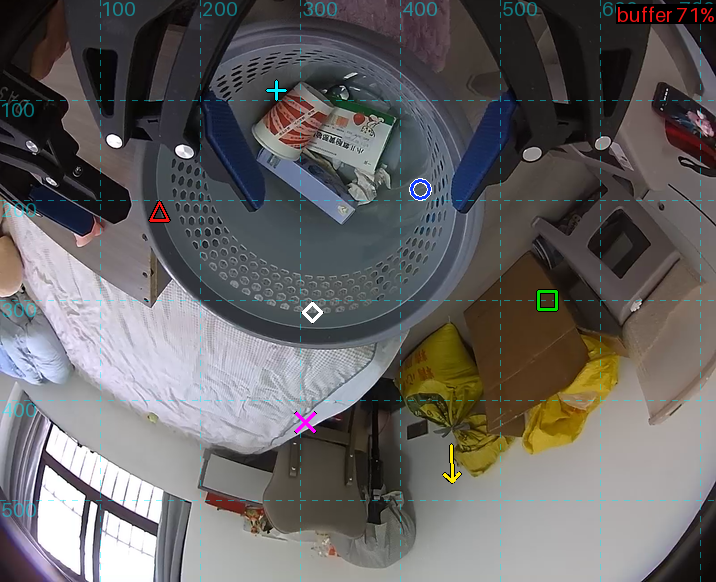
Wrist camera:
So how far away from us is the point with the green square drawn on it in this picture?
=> 0.733m.
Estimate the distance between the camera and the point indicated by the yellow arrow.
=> 0.982m.
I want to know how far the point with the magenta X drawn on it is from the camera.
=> 0.712m.
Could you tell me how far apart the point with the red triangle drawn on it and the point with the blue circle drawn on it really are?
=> 0.247m.
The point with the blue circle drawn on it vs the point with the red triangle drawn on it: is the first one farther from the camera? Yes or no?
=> Yes.
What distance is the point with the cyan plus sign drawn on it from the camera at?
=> 0.245m.
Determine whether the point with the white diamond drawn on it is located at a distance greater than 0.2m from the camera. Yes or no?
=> Yes.
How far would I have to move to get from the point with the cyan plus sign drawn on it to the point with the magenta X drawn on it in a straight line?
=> 0.780m.
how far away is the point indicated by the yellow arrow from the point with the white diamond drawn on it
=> 1.243m.
